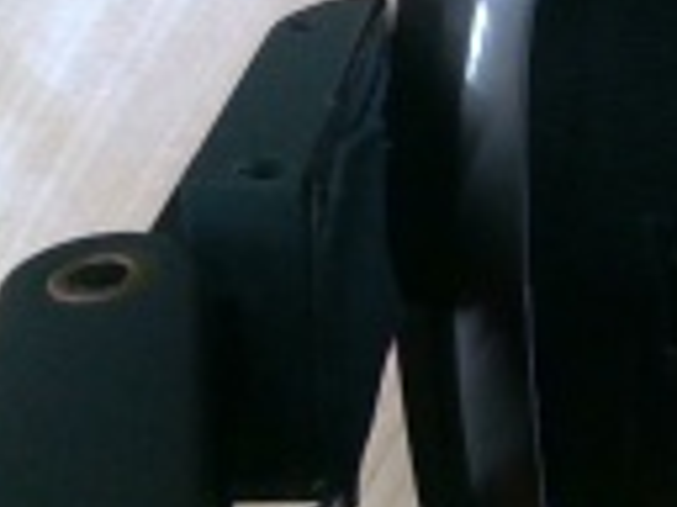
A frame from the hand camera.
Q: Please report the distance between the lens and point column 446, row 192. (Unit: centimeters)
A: The depth is 10 centimeters.
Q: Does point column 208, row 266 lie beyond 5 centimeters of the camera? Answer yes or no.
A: Yes
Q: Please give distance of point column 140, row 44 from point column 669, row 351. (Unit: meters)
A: Around 0.16 meters.
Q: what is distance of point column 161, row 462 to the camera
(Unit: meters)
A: Estimated at 0.07 meters.
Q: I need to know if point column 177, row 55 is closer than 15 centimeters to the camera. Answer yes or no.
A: No
